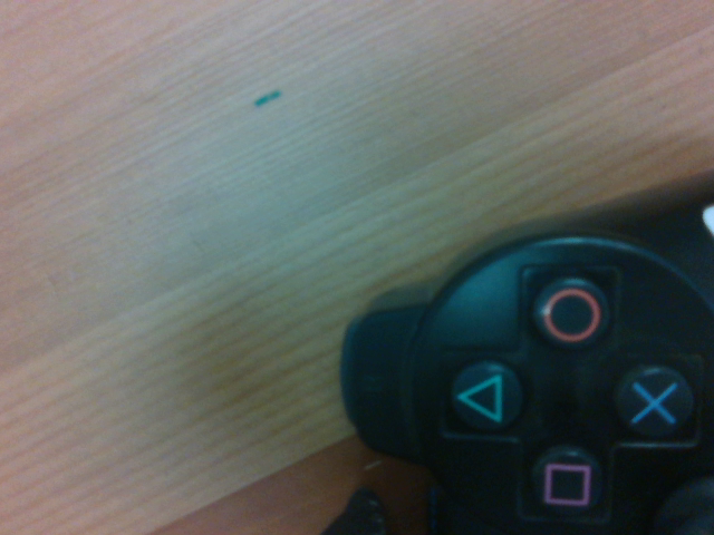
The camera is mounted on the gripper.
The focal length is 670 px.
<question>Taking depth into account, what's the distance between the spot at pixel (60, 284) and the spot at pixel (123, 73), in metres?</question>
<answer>Close to 0.041 m.</answer>
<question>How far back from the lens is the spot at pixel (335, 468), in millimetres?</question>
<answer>Estimated at 133 mm.</answer>
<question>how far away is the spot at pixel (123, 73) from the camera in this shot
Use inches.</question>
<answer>Close to 4.9 in.</answer>
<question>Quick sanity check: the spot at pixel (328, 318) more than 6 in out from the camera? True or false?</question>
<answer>False</answer>
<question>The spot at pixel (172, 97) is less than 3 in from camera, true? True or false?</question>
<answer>False</answer>
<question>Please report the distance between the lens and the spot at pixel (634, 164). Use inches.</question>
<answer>It's about 5.0 in away.</answer>
